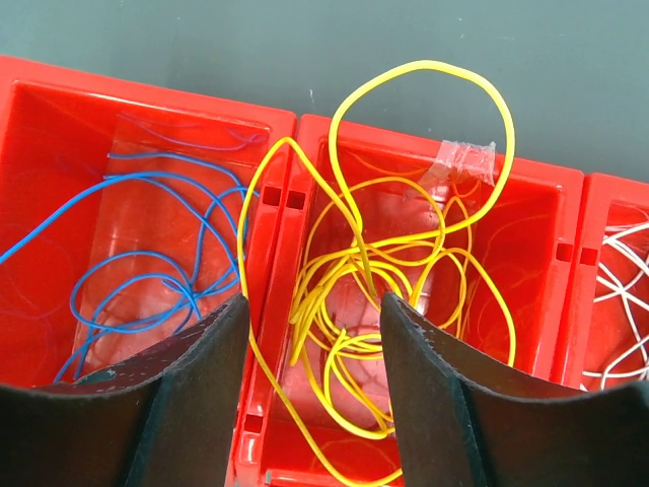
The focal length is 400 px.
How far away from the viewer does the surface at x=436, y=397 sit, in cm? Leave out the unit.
8
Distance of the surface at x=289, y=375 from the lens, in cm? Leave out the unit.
23
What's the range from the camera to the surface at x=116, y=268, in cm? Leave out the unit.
22
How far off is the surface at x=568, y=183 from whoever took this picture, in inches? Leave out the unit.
6
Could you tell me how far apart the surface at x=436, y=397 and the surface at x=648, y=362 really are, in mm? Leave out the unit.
234
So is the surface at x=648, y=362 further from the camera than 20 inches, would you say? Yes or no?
no
